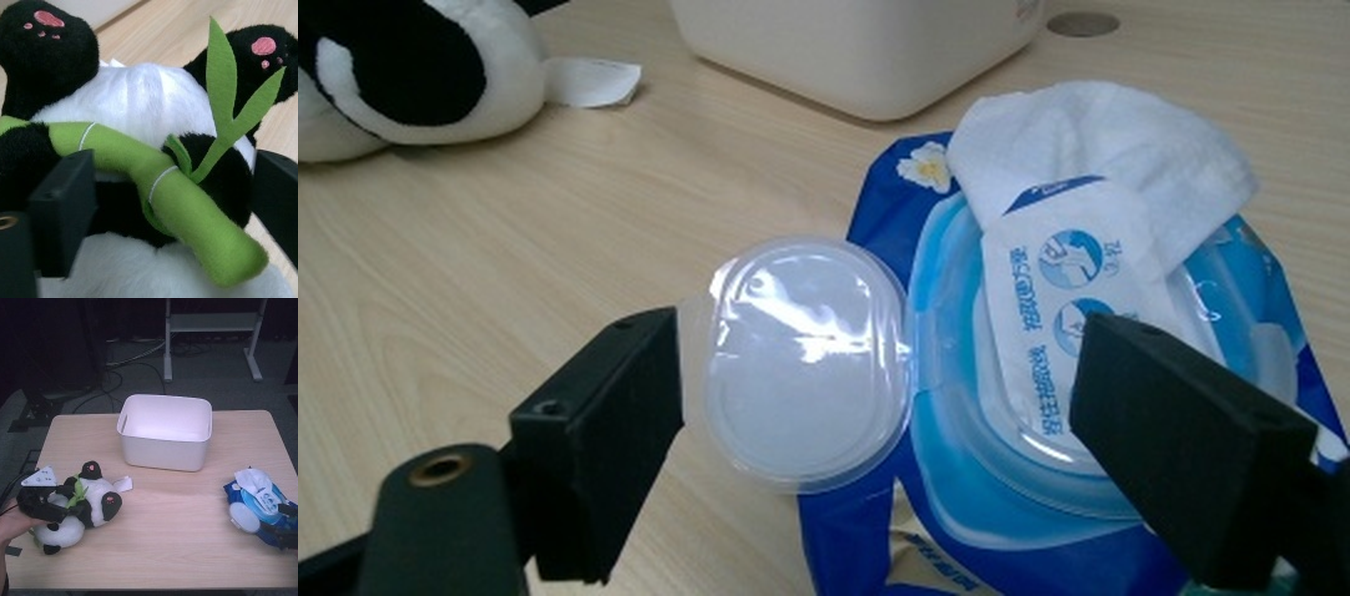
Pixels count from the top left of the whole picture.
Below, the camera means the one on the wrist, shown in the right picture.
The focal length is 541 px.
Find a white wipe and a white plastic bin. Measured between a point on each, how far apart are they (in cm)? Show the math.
White wipe: pixel (1102, 149), depth ~ 16.1 cm
White plastic bin: pixel (856, 50), depth ~ 29.0 cm
Offset across the image ~ 11.1 cm
Depth offset = 29.0 - 16.1 = 12.9 cm
Total distance = sqrt(offset across the image**2 + depth offset**2) = sqrt(11.1**2 + 12.9**2) = 17.0 cm
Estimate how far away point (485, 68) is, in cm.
35.1
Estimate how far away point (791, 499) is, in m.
0.172
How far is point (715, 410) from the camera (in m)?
0.148
